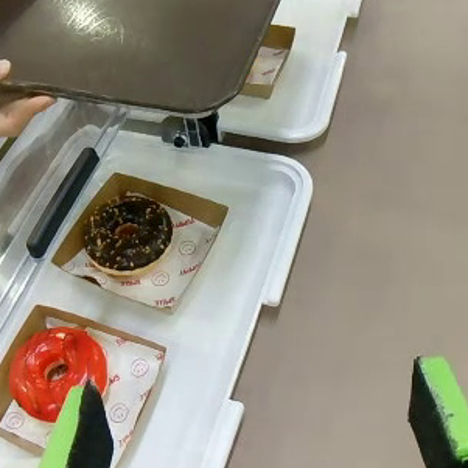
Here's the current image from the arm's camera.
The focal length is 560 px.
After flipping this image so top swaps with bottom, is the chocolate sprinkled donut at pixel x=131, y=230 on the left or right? left
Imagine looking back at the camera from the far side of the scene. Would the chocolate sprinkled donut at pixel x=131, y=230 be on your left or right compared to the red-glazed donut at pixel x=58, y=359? left
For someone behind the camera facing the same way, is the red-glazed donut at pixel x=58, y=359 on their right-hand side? no
